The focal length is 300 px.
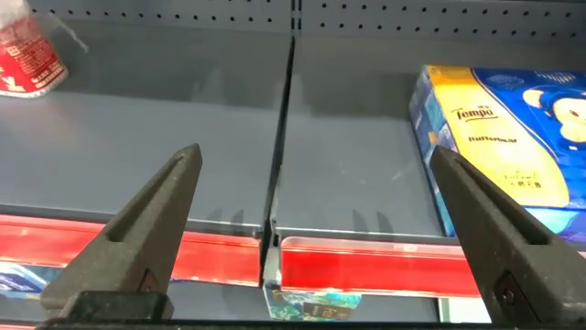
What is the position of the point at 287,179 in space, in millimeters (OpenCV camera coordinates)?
(-4, 12, 251)

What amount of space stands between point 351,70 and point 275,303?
1.200 ft

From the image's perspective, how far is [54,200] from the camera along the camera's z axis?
23.4cm

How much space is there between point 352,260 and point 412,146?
12.4 cm

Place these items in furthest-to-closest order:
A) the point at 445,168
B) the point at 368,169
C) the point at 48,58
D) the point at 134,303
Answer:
the point at 48,58 > the point at 368,169 > the point at 445,168 > the point at 134,303

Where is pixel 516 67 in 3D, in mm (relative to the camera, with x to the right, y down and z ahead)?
(272, -119, 366)

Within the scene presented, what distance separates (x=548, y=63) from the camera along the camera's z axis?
37.1 cm

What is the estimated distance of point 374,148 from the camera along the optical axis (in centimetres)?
27.8

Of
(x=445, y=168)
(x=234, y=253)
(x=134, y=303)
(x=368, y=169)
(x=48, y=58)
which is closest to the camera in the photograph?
(x=134, y=303)

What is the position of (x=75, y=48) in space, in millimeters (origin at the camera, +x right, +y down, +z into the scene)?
(-272, -146, 374)

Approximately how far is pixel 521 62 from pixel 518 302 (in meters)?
0.406

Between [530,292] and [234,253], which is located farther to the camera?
[234,253]

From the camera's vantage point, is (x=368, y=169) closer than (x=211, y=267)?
No

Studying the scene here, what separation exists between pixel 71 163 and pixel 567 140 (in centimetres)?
38.7

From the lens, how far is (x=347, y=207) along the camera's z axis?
0.774 ft

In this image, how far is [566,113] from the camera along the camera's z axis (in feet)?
0.759

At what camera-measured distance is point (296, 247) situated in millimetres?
218

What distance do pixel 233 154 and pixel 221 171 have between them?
21 mm

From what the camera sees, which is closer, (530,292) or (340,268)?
(530,292)

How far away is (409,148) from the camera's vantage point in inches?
10.94

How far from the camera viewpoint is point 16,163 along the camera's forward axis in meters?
0.256

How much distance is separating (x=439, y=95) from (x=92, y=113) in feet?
1.060

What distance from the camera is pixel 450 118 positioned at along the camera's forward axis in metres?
0.228
